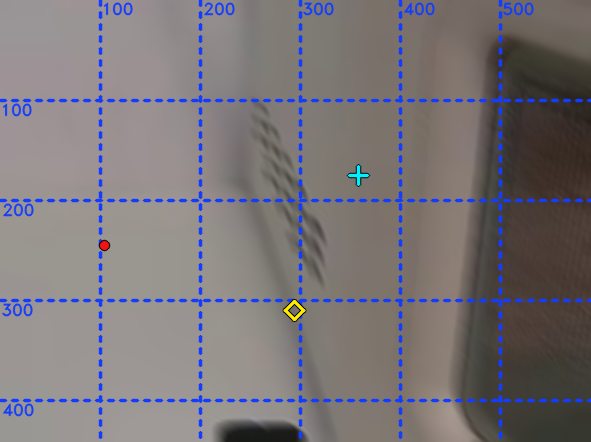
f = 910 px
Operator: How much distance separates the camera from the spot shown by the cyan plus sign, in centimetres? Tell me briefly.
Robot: That's 31.6 cm.
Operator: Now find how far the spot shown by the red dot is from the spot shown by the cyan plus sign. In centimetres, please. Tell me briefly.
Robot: Estimated: 27.7 cm.
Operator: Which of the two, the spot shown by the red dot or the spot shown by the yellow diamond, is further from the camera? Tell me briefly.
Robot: The spot shown by the red dot, I'd say.
